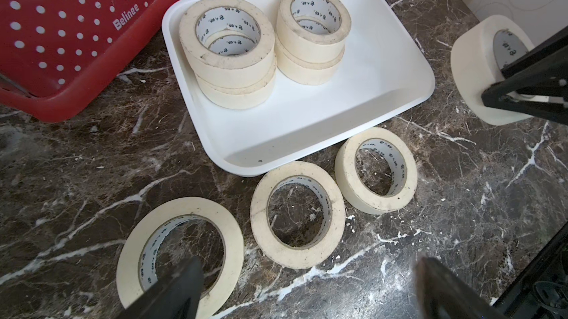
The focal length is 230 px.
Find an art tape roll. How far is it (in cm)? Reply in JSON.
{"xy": [305, 174], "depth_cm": 28.6}
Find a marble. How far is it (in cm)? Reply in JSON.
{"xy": [82, 174], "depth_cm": 26.4}
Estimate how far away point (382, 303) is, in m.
0.287
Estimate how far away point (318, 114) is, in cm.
36.2
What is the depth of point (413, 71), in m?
0.379
